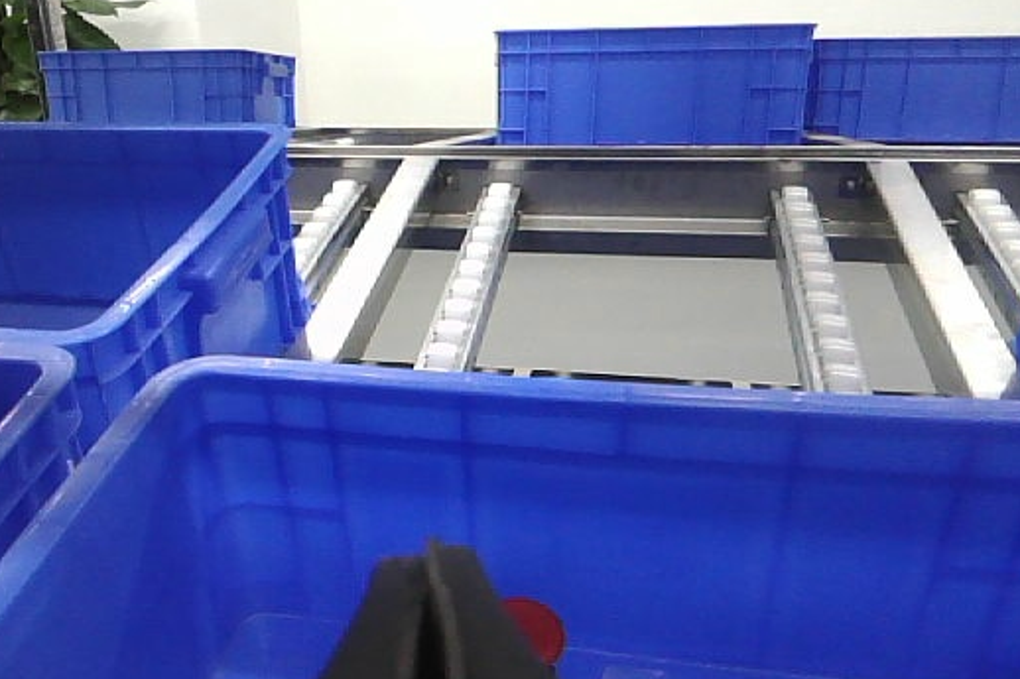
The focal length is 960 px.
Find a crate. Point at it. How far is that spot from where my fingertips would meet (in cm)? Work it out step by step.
Where the fingertips would meet: pixel (426, 625), depth ≈ 11.7 cm
Crate: pixel (692, 83), depth ≈ 120.5 cm
Ahead = object depth - fingertip depth = 120.5 - 11.7 = 108.8 cm
Right of the fingertips ≈ 33.6 cm
Down from the fingertips ≈ -38.0 cm
Distance = sqrt(ahead^2 + right^2 + down^2) = sqrt(108.8^2 + 33.6^2 + (-38.0)^2) = 120.0 cm
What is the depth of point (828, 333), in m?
0.709
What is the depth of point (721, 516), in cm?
41.5
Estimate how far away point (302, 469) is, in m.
0.453
